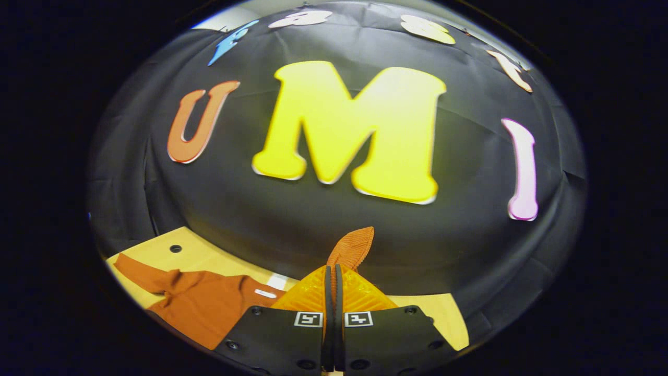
distance from camera to the surface at (x=331, y=230):
0.318 m
distance from camera to the surface at (x=345, y=177):
0.291 m
distance from camera to the surface at (x=266, y=133):
0.303 m
